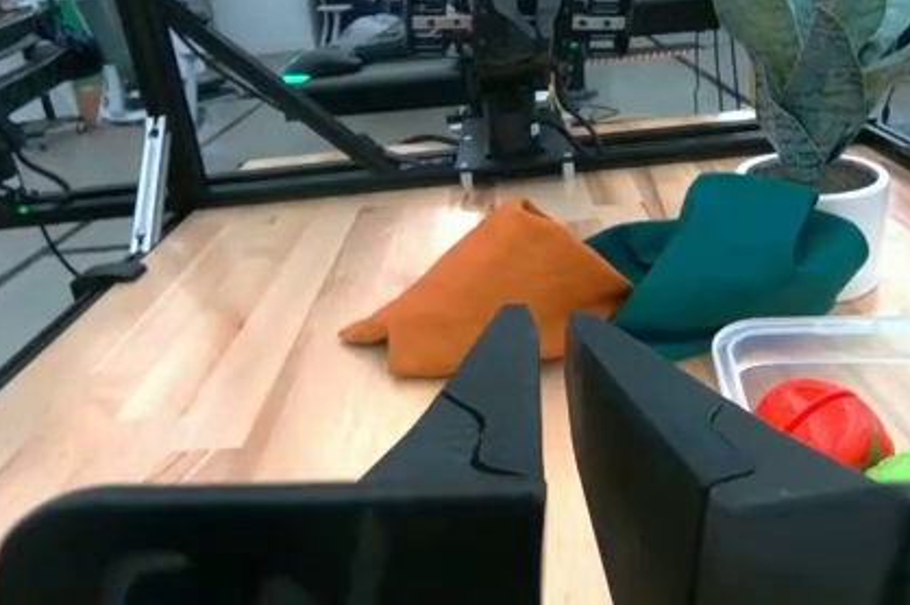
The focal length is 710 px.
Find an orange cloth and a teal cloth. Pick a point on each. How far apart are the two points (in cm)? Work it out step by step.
Orange cloth: pixel (517, 260), depth ≈ 41.2 cm
Teal cloth: pixel (754, 255), depth ≈ 39.4 cm
Offset across the image ≈ 13.1 cm
Depth offset = 41.2 - 39.4 = 1.8 cm
Straight-line distance = sqrt(offset across the image^2 + depth offset^2) = sqrt(13.1^2 + 1.8^2) = 13.2 cm
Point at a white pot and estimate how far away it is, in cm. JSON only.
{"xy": [861, 205], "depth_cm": 44.0}
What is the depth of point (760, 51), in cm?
42.7
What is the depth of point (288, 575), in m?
0.037
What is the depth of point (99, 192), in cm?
83.1
